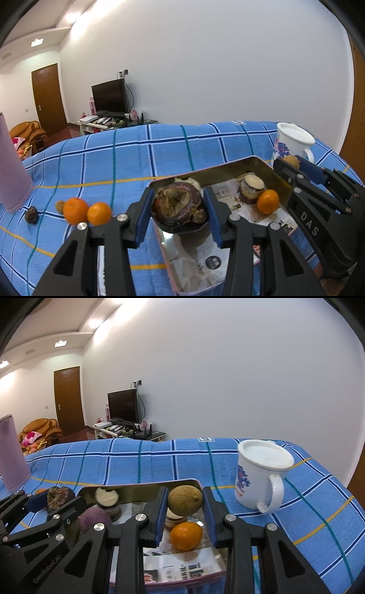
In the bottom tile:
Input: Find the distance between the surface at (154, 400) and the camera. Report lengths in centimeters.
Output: 154.5 cm
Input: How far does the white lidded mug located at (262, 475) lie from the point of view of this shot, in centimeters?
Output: 17.3 cm
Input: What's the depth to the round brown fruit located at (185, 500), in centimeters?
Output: 10.4 cm
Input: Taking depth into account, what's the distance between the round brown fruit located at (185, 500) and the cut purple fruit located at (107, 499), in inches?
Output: 5.6 in
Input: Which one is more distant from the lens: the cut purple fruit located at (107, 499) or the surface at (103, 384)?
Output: the surface at (103, 384)
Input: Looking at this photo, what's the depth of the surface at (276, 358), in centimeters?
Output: 67.5 cm
